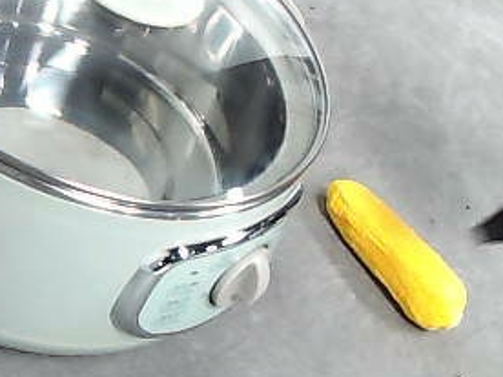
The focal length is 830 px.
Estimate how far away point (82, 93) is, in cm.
52.2
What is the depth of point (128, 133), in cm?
53.1
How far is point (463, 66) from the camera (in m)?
0.846
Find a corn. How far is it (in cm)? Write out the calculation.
Pixel: (396, 252)
Edge pixels: (326, 190), (460, 324)
Span in pixels = √((460 − 326)² + (324 − 190)²) = 190 px
Real span ≈ 13.8 cm
Distance from the camera = focal length × real span / span in pixels = 830 × 13.8 / 190 = 60.3 cm
